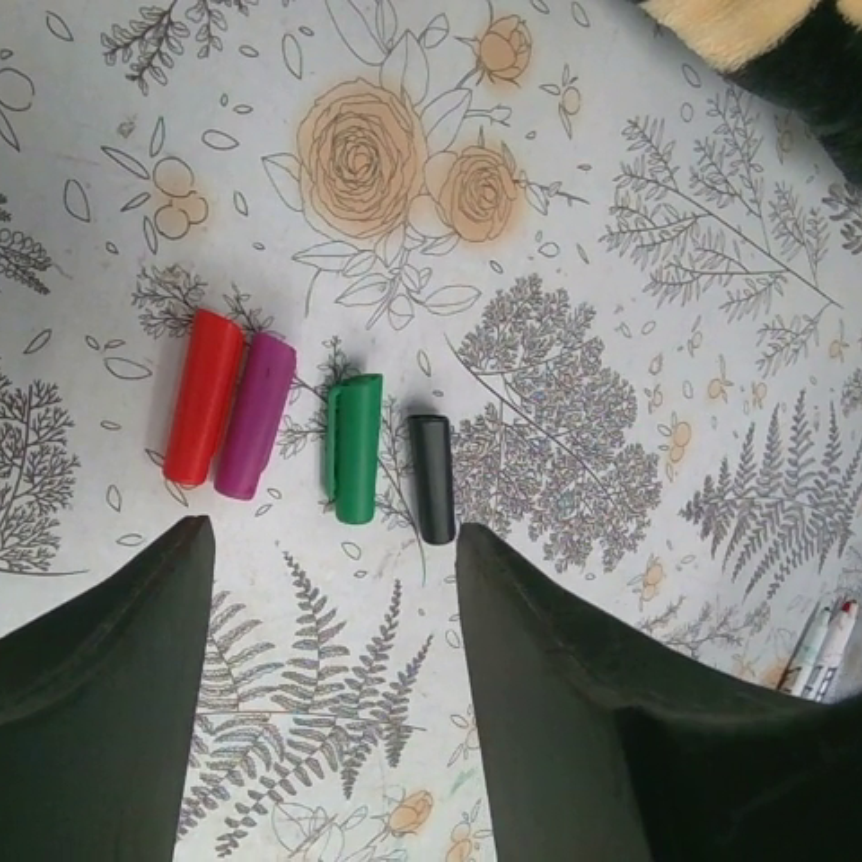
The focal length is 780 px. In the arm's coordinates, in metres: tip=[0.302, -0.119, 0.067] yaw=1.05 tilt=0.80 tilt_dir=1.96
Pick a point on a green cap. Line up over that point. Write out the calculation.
Green cap: pixel (354, 404)
Spot straight below the gripper: (231, 467)
Offset right in the image ≈ 0.036 m
Offset up in the image ≈ 0.011 m
Image right, in the arm's axes = (cos(yaw), sin(yaw)) = (cos(1.05), sin(1.05)) = (0.498, 0.867)
Image up, in the arm's axes = (-sin(yaw), cos(yaw)) = (-0.867, 0.498)
Move = offset right × image right + offset up × image up = 0.036 × (0.498, 0.867) + 0.011 × (-0.867, 0.498) = (0.008, 0.037) m
New position = tip + move = (0.302, -0.119) + (0.008, 0.037) = (0.310, -0.082) m
Distance to move = √(0.008² + 0.037²) = 0.038 m
Lined up before the move (within 0.02 m)? 0.038 ≥ 0.02, so no
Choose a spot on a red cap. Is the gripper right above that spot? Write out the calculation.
Red cap: pixel (216, 342)
Spot straight below the gripper: (231, 467)
Offset right in the image ≈ -0.003 m
Offset up in the image ≈ 0.032 m
Image right, in the arm's axes = (cos(yaw), sin(yaw)) = (cos(1.05), sin(1.05)) = (0.498, 0.867)
Image up, in the arm's axes = (-sin(yaw), cos(yaw)) = (-0.867, 0.498)
Move = offset right × image right + offset up × image up = -0.003 × (0.498, 0.867) + 0.032 × (-0.867, 0.498) = (-0.029, 0.013) m
New position = tip + move = (0.302, -0.119) + (-0.029, 0.013) = (0.273, -0.106) m
Distance to move = √((-0.029)² + 0.013²) = 0.032 m
Lined up (within 0.02 m)? 0.032 ≥ 0.02, so no
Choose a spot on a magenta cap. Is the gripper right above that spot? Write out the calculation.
Magenta cap: pixel (270, 358)
Spot straight below the gripper: (231, 467)
Offset right in the image ≈ 0.010 m
Offset up in the image ≈ 0.027 m
Image right, in the arm's axes = (cos(yaw), sin(yaw)) = (cos(1.05), sin(1.05)) = (0.498, 0.867)
Image up, in the arm's axes = (-sin(yaw), cos(yaw)) = (-0.867, 0.498)
Move = offset right × image right + offset up × image up = 0.010 × (0.498, 0.867) + 0.027 × (-0.867, 0.498) = (-0.018, 0.022) m
New position = tip + move = (0.302, -0.119) + (-0.018, 0.022) = (0.284, -0.097) m
Distance to move = √((-0.018)² + 0.022²) = 0.028 m
Lined up (within 0.02 m)? 0.028 ≥ 0.02, so no
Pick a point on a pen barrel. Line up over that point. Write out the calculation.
Pen barrel: pixel (428, 426)
Spot straight below the gripper: (231, 467)
Offset right in the image ≈ 0.061 m
Offset up in the image ≈ 0.003 m
Image right, in the arm's axes = (cos(yaw), sin(yaw)) = (cos(1.05), sin(1.05)) = (0.498, 0.867)
Image up, in the arm's axes = (-sin(yaw), cos(yaw)) = (-0.867, 0.498)
Move = offset right × image right + offset up × image up = 0.061 × (0.498, 0.867) + 0.003 × (-0.867, 0.498) = (0.028, 0.054) m
New position = tip + move = (0.302, -0.119) + (0.028, 0.054) = (0.330, -0.065) m
Distance to move = √(0.028² + 0.054²) = 0.061 m
Lined up before the move (within 0.02 m)? 0.061 ≥ 0.02, so no
